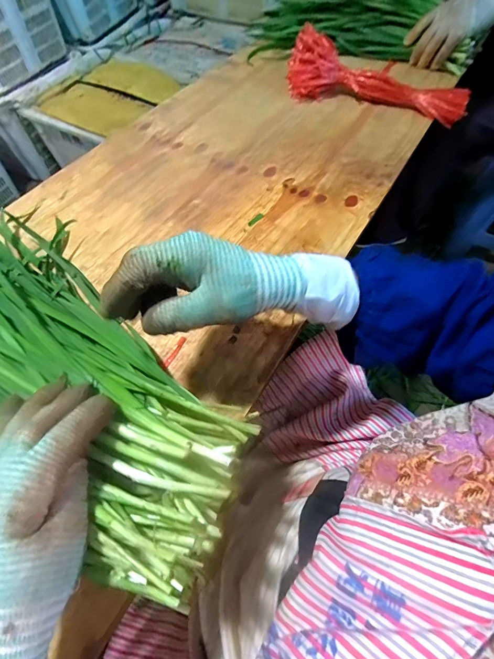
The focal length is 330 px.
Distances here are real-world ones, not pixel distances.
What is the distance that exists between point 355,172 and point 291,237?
184 millimetres

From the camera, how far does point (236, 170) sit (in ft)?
1.696

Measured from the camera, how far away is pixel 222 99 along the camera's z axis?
61.5 centimetres

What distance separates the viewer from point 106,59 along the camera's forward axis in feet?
4.177

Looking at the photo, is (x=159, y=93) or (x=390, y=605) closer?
(x=390, y=605)

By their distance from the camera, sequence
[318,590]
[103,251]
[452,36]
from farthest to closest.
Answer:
[452,36] > [103,251] > [318,590]

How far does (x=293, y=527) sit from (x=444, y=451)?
149 mm

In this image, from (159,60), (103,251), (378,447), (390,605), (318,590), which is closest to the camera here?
(390,605)

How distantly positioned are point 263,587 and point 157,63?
1673 millimetres

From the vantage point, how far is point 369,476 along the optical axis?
24.8 cm

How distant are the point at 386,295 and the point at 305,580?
21.7 cm

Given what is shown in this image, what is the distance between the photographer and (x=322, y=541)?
0.232 m

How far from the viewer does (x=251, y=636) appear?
0.273 m

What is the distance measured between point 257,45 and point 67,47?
1126 millimetres

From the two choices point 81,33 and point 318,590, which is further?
point 81,33

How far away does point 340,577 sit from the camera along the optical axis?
20.1 centimetres

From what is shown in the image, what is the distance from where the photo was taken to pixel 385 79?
58.0cm

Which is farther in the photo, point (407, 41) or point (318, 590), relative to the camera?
point (407, 41)

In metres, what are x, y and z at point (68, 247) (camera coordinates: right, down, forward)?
(-0.236, -0.109, 0.436)

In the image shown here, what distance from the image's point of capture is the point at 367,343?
29.3 centimetres

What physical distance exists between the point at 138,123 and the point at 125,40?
1.302 metres

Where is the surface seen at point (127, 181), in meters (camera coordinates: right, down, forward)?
(-0.185, -0.228, 0.508)

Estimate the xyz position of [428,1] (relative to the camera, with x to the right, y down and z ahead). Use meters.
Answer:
(0.350, -0.633, 0.635)
